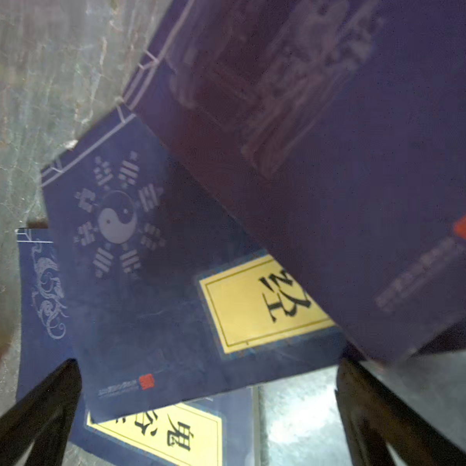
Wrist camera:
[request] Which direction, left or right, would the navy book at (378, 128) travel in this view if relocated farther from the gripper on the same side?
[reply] Right
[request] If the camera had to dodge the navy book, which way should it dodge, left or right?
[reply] Left
